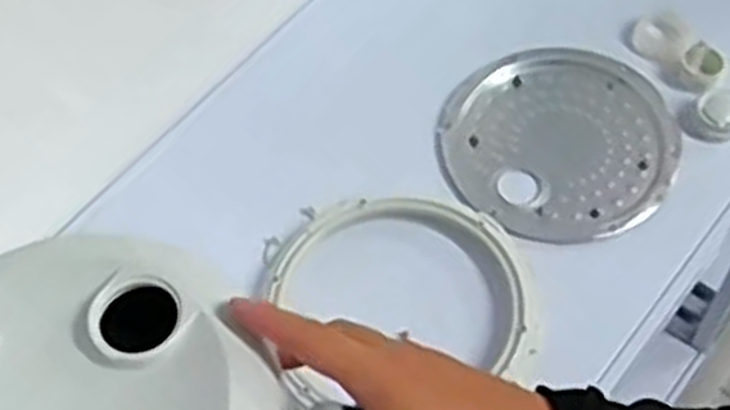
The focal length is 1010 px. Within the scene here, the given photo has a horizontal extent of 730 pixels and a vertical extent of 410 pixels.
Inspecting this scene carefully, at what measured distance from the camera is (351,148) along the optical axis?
1246mm

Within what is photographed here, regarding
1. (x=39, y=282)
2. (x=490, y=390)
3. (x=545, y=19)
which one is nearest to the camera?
(x=490, y=390)

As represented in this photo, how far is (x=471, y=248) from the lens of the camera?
76.9 cm

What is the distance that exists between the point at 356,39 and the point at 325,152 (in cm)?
14.1

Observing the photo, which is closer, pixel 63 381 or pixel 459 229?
pixel 63 381

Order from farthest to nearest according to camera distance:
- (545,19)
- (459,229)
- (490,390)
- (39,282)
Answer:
(545,19) → (459,229) → (39,282) → (490,390)

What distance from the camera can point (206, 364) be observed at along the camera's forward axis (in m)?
0.487

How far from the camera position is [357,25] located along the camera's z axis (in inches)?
46.74

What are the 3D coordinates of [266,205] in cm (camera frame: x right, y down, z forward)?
(-12.0, 0.1, 124.3)

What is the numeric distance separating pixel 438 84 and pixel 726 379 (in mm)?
1171

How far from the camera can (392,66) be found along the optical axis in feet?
3.967

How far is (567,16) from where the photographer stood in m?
1.147

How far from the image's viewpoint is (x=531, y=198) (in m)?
0.796

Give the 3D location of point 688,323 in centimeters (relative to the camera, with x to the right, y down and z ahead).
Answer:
(54.9, 20.1, 169.2)

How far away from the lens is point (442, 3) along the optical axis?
3.838 feet

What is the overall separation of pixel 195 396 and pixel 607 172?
447 mm

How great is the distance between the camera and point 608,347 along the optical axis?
121.1 centimetres

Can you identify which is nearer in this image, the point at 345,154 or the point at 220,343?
the point at 220,343

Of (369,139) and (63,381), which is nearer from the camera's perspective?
(63,381)

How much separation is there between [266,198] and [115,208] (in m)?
0.179

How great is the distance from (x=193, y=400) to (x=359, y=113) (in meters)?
0.779

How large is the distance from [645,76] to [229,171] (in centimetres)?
54.1

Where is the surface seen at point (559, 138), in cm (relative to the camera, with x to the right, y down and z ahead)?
(16.1, -5.5, 83.7)
